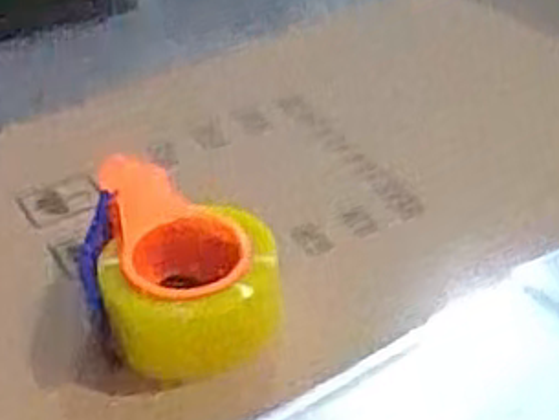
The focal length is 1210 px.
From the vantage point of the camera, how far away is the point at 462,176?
2.938 ft

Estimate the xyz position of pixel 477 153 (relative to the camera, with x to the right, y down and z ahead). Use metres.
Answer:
(0.149, -0.043, 0.910)

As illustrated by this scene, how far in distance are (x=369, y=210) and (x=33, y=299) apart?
249 mm

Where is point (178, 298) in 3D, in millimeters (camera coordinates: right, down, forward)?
(-60, 53, 726)

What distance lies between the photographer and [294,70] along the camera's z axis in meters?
1.001

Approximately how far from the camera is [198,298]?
28.48 inches

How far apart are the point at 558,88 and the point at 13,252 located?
16.84 inches

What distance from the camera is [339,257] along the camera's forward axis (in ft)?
2.810

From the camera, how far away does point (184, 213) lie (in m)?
0.785

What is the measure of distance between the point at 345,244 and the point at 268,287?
14.1cm

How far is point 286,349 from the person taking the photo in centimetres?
86.7

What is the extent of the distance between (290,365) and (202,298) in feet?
0.551

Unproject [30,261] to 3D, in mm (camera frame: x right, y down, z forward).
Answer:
(-182, 37, 890)

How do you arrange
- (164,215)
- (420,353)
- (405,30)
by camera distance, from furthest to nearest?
(405,30), (164,215), (420,353)

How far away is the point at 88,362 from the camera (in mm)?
791

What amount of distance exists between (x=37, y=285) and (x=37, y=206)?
59 mm

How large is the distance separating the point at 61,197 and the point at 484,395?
37.3 centimetres

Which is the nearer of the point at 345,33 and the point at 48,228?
the point at 48,228

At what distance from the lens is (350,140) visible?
923 millimetres

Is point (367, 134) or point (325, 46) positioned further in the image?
point (325, 46)

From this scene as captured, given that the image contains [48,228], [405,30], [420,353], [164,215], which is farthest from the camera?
[405,30]

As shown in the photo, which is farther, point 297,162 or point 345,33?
point 345,33

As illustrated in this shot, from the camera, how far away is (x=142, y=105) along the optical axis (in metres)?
1.044
